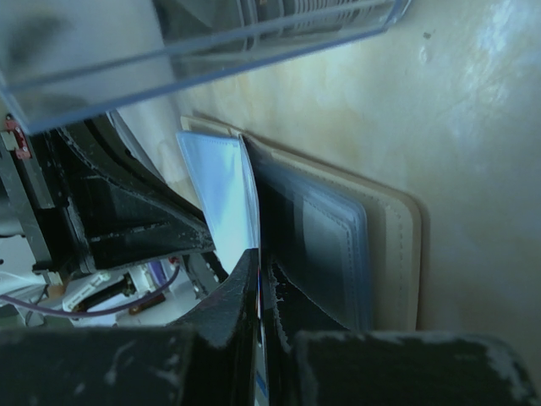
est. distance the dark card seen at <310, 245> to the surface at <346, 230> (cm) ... 2.7
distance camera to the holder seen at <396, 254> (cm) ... 9.0
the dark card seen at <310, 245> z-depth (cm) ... 12.8
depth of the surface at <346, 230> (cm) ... 10.2
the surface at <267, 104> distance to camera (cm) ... 12.6
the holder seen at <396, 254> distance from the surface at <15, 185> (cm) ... 19.4
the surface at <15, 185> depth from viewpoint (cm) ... 19.0
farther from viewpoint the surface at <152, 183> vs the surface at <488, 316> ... surface at <152, 183>
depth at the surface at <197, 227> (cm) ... 23.1
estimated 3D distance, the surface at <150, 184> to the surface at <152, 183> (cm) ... 0.4
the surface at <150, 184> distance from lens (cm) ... 22.6
